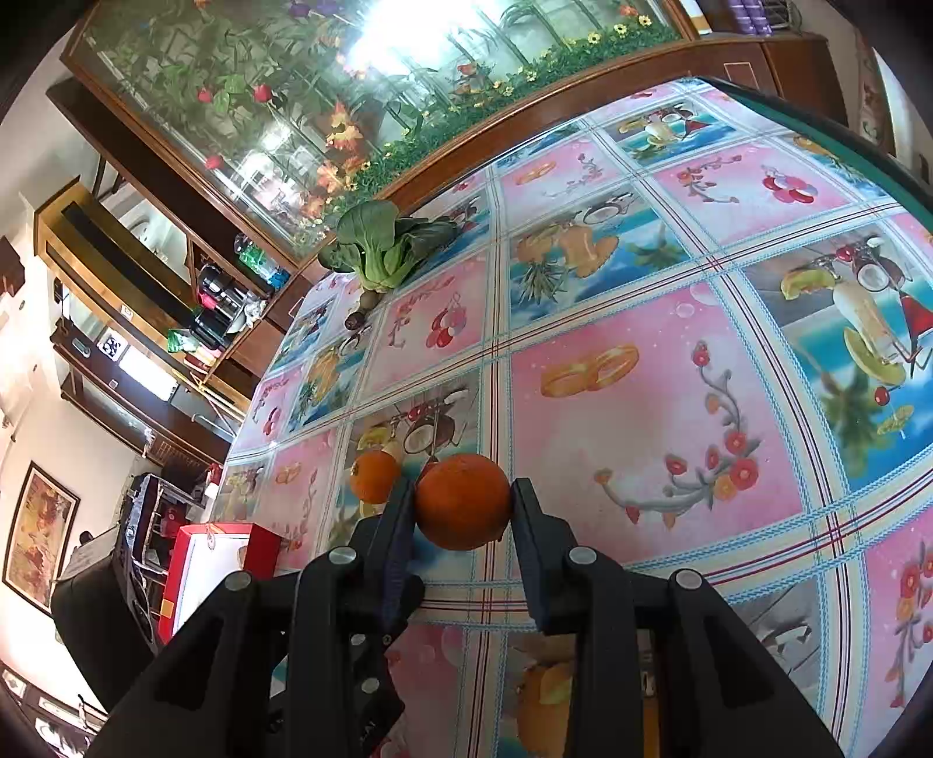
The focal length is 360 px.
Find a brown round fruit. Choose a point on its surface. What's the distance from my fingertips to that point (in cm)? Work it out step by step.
Where the fingertips would meet: pixel (465, 493), depth ≈ 12.9 cm
Brown round fruit: pixel (461, 498), depth ≈ 10.6 cm
Forward = object depth − fingertip depth = 10.6 − 12.9 = -2.3 cm
Right of the fingertips ≈ -0.1 cm
Down from the fingertips ≈ -0.5 cm
Straight-line distance = √(forward² + right² + down²) = √((-2.3)² + (-0.1)² + (-0.5)²) = 2.4 cm
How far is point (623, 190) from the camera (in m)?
0.234
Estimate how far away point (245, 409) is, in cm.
196.0
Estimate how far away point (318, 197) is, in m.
1.121
